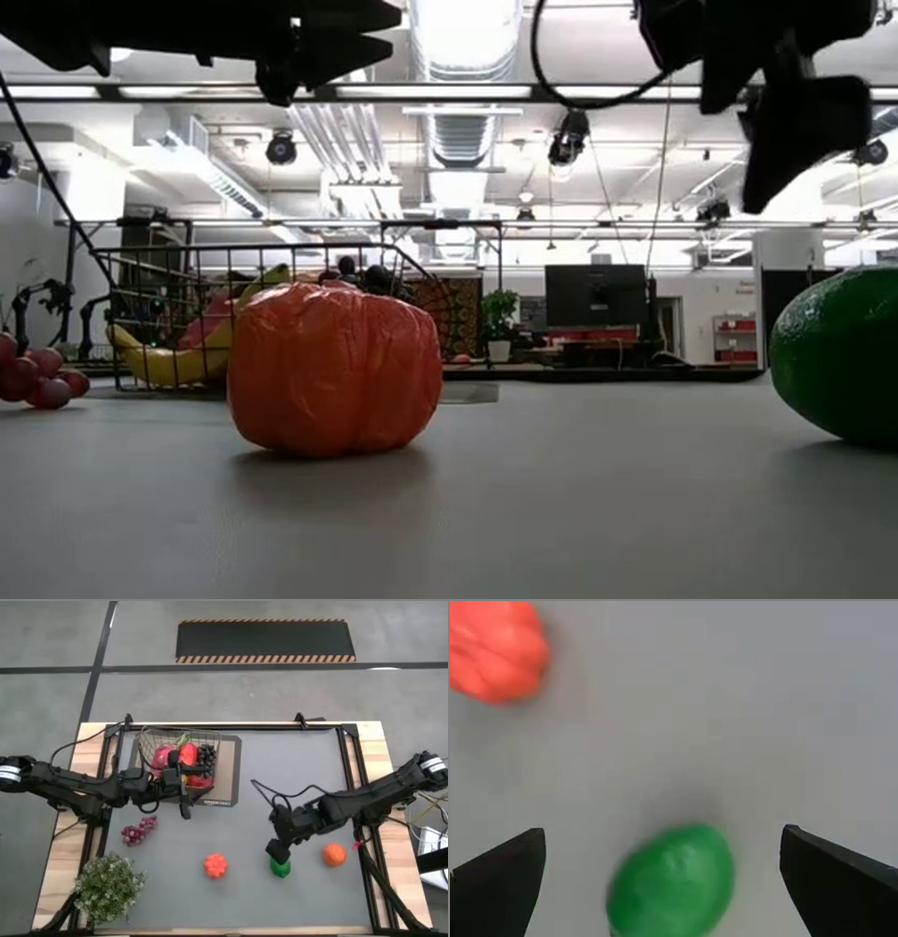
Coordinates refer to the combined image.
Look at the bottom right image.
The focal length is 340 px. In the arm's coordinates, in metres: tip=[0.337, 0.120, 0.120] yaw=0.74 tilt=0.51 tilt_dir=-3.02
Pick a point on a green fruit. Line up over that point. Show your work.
Green fruit: at (673, 889)
Going straight down, the gripper lands at: (731, 804)
Offset right in the picture ≈ -0.024 m
Offset up in the picture ≈ -0.044 m
Picture right, in the arm's axes = (cos(yaw), sin(yaw)) = (cos(0.74), sin(0.74)) = (0.738, 0.674)
Picture up, in the arm's axes = (-sin(yaw), cos(yaw)) = (-0.674, 0.738)
Move = offset right × picture right + offset up × picture up = -0.024 × (0.738, 0.674) + (-0.044) × (-0.674, 0.738) = (0.012, -0.049) m
Goal = tip + move = (0.337, 0.120) + (0.012, -0.049) = (0.349, 0.071) m
Distance to move = √(0.012² + (-0.049)²) = 0.050 m
Lined up before the move (within 0.02 m)? 0.050 ≥ 0.02, so no
